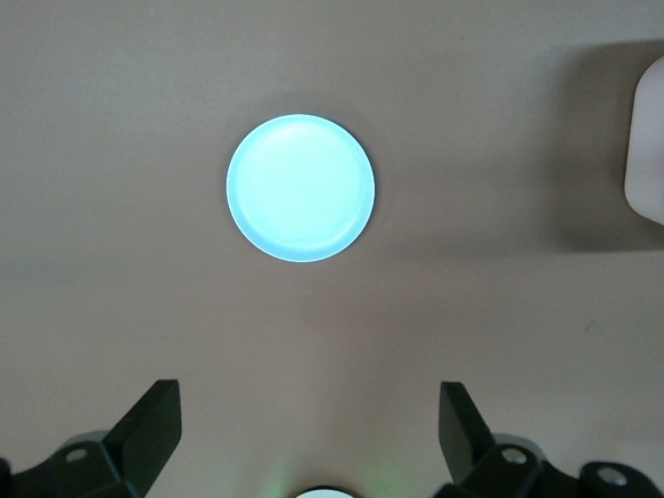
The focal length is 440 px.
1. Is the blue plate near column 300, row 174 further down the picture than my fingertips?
No.
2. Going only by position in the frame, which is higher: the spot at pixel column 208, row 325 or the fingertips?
In the frame, the spot at pixel column 208, row 325 appears higher than the fingertips.
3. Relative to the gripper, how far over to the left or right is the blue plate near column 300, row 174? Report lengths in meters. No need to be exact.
0.04 m left, roughly.
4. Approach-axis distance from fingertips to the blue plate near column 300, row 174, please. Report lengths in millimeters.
Estimated 409 mm.
